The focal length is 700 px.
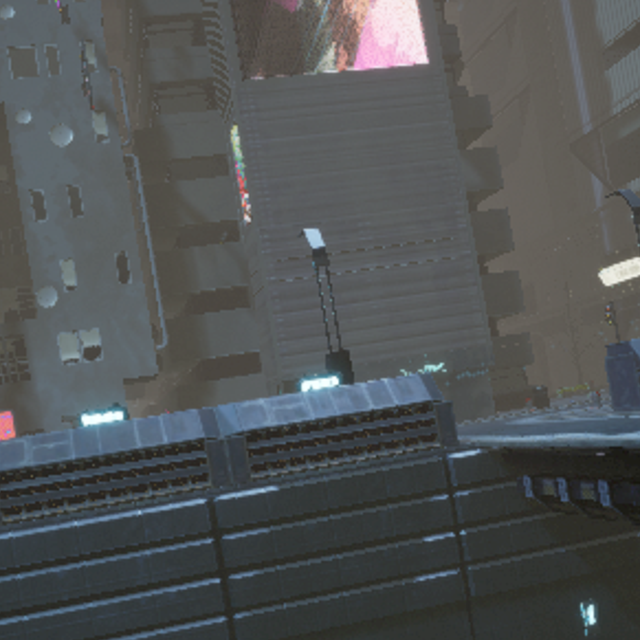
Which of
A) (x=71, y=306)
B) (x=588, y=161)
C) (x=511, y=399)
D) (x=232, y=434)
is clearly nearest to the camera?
(x=232, y=434)

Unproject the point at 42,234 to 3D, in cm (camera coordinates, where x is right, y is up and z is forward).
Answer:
(-1145, 346, 2817)

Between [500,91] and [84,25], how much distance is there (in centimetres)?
4098

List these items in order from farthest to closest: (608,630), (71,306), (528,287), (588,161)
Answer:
1. (528,287)
2. (588,161)
3. (71,306)
4. (608,630)

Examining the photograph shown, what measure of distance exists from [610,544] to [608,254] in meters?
37.6

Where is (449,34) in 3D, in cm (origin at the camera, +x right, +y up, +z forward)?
(573, 1320, 3702)

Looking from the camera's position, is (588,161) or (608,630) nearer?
(608,630)

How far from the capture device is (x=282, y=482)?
1706cm

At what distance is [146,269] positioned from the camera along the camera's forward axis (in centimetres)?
3992

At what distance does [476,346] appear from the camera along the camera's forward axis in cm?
3128

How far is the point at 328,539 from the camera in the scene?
16710 mm

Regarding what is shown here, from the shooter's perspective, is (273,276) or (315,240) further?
(273,276)

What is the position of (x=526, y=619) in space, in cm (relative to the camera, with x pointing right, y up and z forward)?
(517, -769, 1808)

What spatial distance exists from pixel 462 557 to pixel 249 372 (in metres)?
15.9

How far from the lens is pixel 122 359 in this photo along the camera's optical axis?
28209 mm

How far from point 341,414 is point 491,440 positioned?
12.2 ft

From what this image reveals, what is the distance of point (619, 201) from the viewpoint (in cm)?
5133

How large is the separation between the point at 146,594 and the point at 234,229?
2029 cm

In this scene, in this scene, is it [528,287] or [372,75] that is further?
[528,287]

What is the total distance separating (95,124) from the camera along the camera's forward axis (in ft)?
97.6

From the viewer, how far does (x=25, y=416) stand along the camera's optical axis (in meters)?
26.6

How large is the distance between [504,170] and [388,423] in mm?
49223

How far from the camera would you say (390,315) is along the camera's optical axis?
99.7ft
